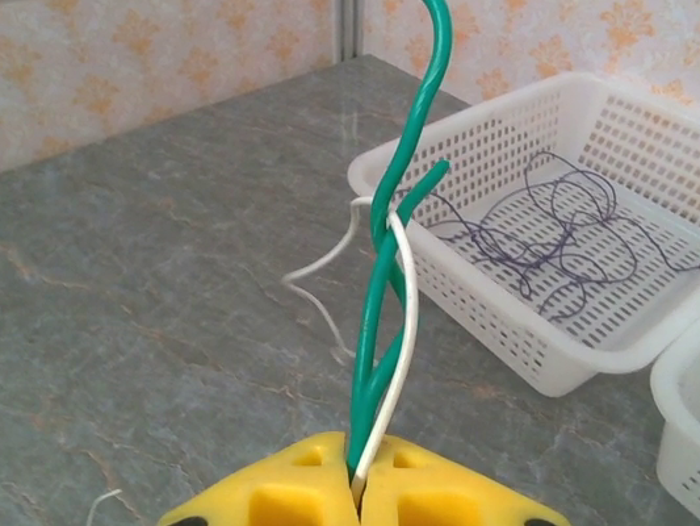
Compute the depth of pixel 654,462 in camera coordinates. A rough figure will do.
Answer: 14 inches
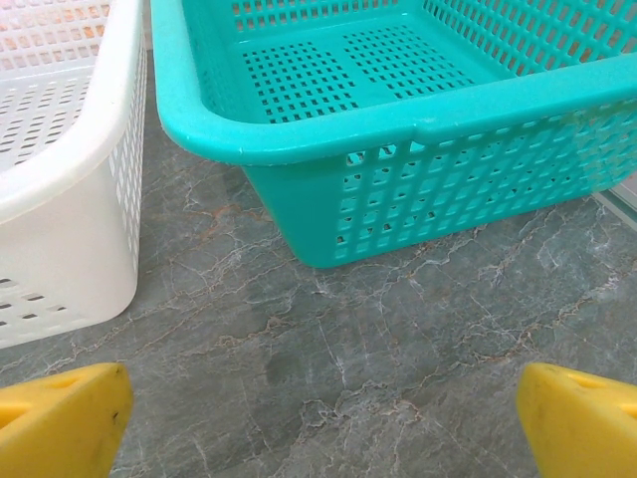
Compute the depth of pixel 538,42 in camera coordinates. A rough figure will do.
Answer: 11 inches
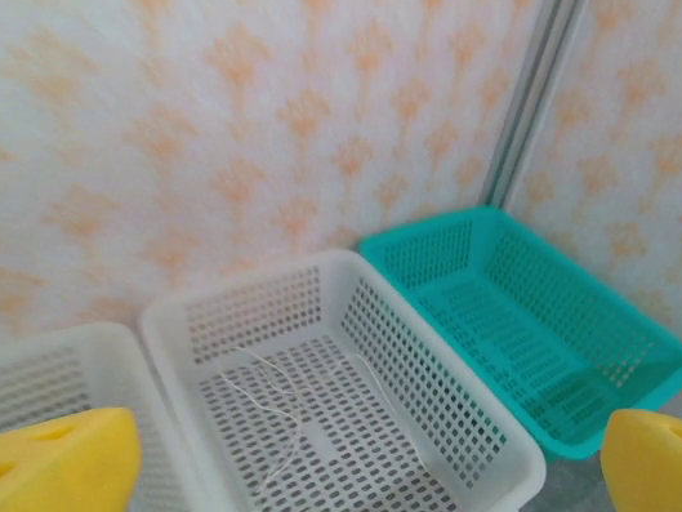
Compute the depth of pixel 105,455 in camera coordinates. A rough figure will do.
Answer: 3 inches
